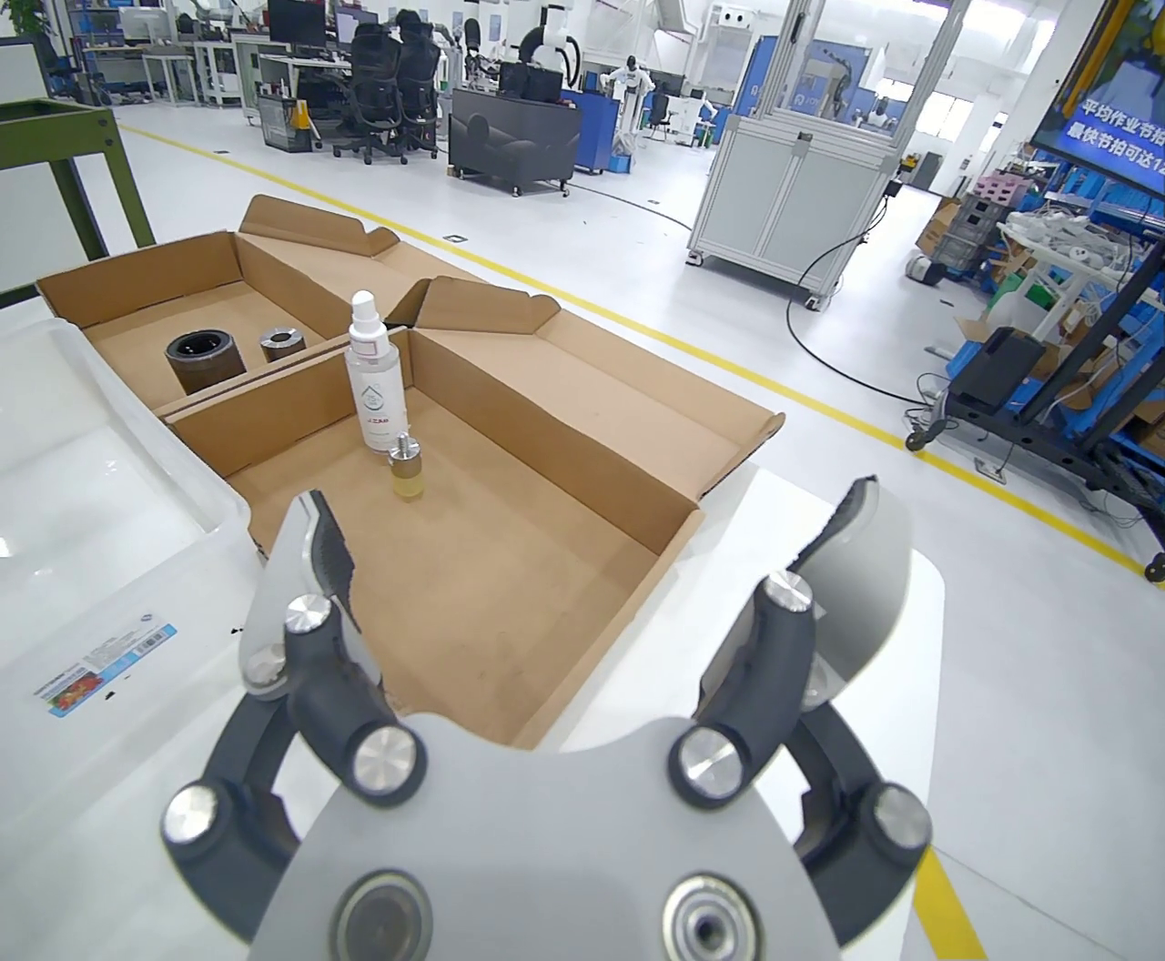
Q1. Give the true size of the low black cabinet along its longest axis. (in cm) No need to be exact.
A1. About 105 cm.

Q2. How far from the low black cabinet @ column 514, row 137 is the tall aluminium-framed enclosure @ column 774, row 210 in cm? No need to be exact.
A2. About 195 cm.

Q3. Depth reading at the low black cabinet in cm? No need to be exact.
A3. About 311 cm.

